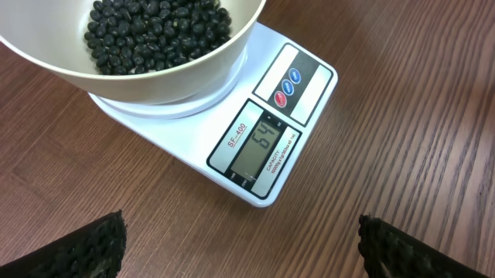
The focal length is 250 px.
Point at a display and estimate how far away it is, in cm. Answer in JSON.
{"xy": [251, 157], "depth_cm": 20.3}
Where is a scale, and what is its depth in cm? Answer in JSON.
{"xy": [236, 130], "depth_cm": 20.7}
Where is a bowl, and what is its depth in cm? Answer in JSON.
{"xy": [43, 28], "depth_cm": 16.7}
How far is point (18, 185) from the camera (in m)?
0.20
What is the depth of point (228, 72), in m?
0.19
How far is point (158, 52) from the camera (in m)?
0.20
